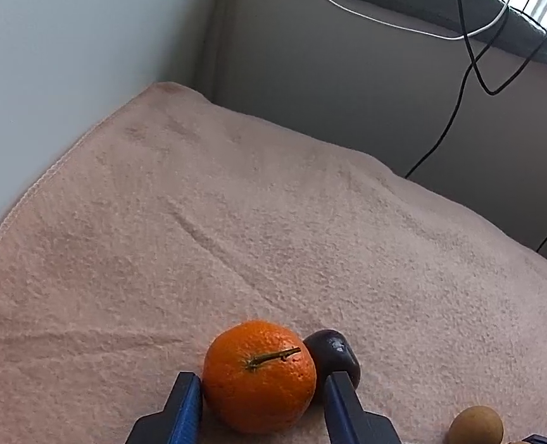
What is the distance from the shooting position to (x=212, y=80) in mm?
414

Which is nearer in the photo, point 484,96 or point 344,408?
point 344,408

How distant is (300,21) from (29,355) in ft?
1.230

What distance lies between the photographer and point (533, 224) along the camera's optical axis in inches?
17.42

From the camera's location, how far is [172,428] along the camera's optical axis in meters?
0.080

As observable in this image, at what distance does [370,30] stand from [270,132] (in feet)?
0.614

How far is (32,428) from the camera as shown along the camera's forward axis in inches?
3.36

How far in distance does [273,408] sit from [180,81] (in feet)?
1.085

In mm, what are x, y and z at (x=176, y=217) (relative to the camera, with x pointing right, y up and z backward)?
(-44, 3, -175)

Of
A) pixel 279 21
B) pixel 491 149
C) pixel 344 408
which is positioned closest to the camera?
pixel 344 408

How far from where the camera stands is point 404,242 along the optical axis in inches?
8.89

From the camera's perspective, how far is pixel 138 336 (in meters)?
0.126

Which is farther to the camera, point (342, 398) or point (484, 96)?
point (484, 96)

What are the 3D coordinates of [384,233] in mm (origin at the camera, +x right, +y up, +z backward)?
(66, -6, -225)

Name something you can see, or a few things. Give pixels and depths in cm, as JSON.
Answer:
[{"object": "dark plum", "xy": [333, 356], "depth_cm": 12.6}, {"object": "small orange", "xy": [259, 375], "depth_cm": 10.4}]

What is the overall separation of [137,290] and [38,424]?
0.063m

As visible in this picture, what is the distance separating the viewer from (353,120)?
411 millimetres

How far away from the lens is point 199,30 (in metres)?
0.345
